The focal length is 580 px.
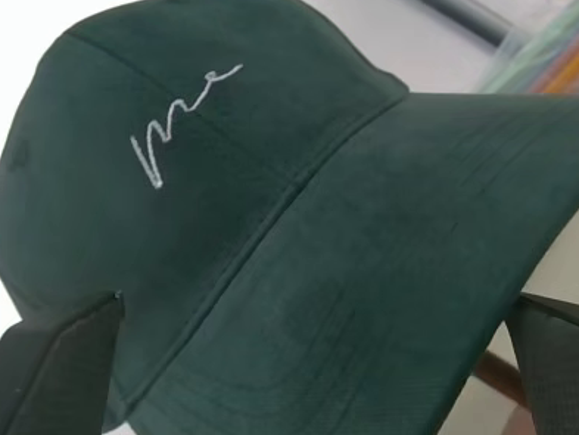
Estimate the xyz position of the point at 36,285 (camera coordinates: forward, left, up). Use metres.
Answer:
(0.205, 0.092, -0.025)

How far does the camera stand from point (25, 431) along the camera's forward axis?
2.48 inches

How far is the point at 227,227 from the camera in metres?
0.187

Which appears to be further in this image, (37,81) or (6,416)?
(37,81)

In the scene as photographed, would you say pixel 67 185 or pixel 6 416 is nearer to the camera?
pixel 6 416

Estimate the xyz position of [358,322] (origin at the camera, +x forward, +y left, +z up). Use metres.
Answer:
(0.131, -0.016, -0.024)

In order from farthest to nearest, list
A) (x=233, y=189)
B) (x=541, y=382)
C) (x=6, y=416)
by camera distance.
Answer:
(x=233, y=189) → (x=541, y=382) → (x=6, y=416)

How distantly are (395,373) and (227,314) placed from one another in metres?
0.070

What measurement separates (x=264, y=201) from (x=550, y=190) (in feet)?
0.297

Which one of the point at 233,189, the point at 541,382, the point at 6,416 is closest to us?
the point at 6,416

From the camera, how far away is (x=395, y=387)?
111mm

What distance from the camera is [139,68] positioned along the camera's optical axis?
0.210 m

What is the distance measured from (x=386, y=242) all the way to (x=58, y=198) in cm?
12.6

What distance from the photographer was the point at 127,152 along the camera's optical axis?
201mm

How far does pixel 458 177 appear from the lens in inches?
5.60

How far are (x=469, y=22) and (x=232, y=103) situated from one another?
85.5 centimetres

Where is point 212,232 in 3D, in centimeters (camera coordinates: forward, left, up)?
(18.8, 2.5, -0.5)

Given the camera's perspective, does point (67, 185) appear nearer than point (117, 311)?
No

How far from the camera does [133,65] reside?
0.691ft

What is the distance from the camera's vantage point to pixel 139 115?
20.3 centimetres

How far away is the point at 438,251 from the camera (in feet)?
0.411

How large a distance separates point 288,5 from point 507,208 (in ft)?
0.502

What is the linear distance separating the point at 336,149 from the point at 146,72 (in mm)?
74
